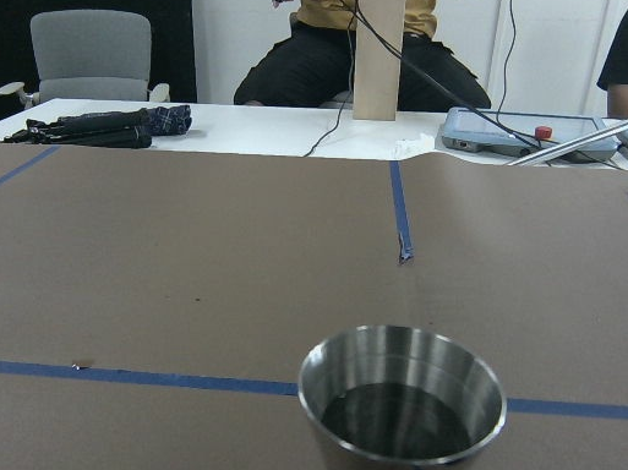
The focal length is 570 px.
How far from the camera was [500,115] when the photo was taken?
1174 mm

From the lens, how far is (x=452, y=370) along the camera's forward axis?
0.483 feet

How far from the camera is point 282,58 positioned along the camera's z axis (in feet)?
4.794

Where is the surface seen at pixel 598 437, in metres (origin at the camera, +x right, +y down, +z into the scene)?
(0.139, 0.099, 0.277)

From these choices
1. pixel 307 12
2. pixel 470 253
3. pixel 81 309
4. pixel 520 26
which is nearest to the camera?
pixel 81 309

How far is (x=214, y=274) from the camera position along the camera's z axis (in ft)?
1.355

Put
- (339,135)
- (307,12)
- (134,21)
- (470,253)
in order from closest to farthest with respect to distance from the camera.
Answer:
1. (470,253)
2. (339,135)
3. (307,12)
4. (134,21)

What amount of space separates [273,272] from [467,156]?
697mm

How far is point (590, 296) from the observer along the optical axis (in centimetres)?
39.6

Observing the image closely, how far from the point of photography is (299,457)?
26.2 cm

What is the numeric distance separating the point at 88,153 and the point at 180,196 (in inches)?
7.33

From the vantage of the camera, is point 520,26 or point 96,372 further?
point 520,26

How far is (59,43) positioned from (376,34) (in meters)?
1.527

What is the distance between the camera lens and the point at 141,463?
10.13 inches

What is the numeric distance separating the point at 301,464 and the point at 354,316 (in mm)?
126

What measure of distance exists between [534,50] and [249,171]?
215.1 centimetres

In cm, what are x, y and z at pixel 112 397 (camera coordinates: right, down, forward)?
(-10.6, 8.5, 29.6)

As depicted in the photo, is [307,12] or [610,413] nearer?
[610,413]

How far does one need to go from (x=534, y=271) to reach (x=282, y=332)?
0.203 metres

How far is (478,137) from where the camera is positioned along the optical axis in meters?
1.033

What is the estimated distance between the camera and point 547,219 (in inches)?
20.27

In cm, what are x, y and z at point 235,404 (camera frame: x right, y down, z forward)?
(-4.1, 8.8, 29.3)
